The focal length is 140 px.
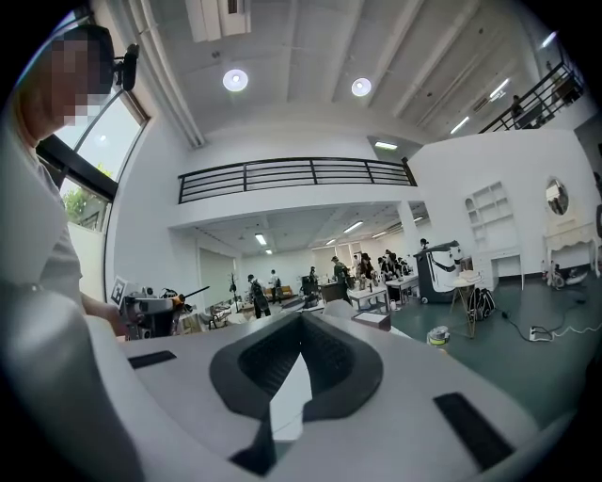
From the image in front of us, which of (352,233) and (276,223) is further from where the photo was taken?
(352,233)

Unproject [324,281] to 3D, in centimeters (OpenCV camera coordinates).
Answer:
(96.6, 175.9, 630.1)

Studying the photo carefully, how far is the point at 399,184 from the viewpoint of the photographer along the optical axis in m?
3.47

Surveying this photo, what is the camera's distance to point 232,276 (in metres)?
4.93

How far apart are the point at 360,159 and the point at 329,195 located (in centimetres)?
165.4

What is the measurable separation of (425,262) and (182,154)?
600.5 centimetres

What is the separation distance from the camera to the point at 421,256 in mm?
2315

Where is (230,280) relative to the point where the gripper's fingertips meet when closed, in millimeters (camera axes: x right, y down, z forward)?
(-3090, 1569, 5525)

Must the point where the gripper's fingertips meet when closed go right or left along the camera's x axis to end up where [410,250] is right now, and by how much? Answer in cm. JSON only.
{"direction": "right", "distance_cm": 262.5}

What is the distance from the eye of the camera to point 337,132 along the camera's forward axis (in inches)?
139.77

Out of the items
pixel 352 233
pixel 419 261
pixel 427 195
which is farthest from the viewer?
pixel 352 233

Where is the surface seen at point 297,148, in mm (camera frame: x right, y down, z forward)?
(-131, -2408, 3240)

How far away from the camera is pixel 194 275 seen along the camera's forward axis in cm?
305.0

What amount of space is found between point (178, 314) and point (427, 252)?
3303 millimetres

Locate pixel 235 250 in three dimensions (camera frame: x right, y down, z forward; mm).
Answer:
(-3135, 395, 6251)

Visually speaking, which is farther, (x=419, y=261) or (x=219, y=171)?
(x=219, y=171)

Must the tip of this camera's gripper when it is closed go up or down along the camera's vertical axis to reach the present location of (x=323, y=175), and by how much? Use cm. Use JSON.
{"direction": "up", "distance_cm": 159.5}

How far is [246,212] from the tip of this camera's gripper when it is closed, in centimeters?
268.9

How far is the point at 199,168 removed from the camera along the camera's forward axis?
283.7 centimetres

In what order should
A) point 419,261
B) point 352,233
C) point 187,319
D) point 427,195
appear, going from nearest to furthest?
point 187,319, point 419,261, point 427,195, point 352,233

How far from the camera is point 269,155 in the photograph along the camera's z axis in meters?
3.10

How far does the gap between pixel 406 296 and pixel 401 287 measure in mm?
611

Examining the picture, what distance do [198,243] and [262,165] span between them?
2687 millimetres

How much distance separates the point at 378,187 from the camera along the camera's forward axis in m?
3.00

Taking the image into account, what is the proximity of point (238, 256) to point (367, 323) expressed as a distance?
6521 millimetres

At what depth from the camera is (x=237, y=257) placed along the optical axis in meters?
6.18

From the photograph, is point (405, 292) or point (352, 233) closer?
point (405, 292)
